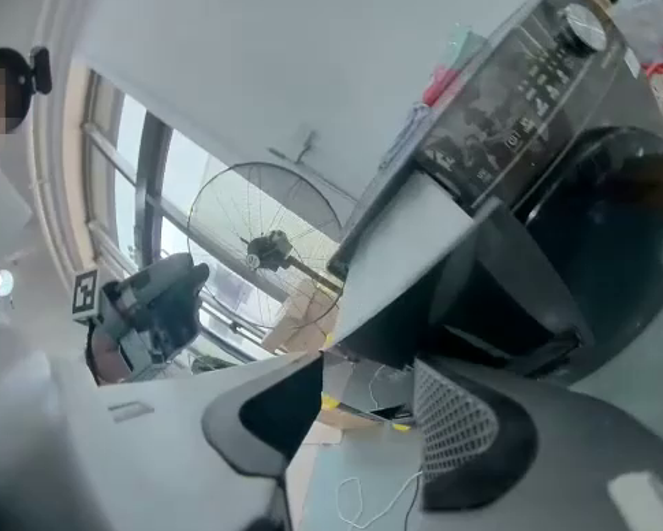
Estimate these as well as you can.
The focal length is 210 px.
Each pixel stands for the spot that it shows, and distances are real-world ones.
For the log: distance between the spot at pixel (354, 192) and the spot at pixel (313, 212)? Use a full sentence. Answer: The distance separating the spot at pixel (354, 192) and the spot at pixel (313, 212) is roughly 23.8 centimetres.
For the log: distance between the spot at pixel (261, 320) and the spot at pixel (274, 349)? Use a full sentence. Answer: The distance separating the spot at pixel (261, 320) and the spot at pixel (274, 349) is roughly 72.6 centimetres.
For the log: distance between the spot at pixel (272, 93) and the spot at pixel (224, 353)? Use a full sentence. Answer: The distance separating the spot at pixel (272, 93) and the spot at pixel (224, 353) is roughly 324.8 centimetres.
